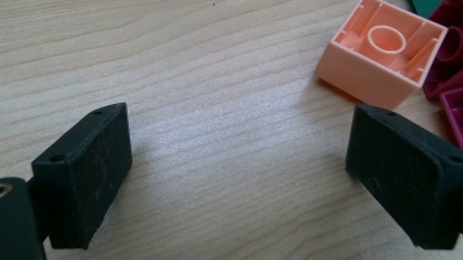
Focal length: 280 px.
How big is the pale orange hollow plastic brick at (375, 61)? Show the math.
True span ≈ 3.7 cm
Endpoints: (358, 98), (402, 9)
Span in the image = √((402 - 358)² + (98 - 9)²) = 99 px
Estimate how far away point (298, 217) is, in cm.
9.4
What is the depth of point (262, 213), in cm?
9.4
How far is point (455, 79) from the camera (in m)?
0.102
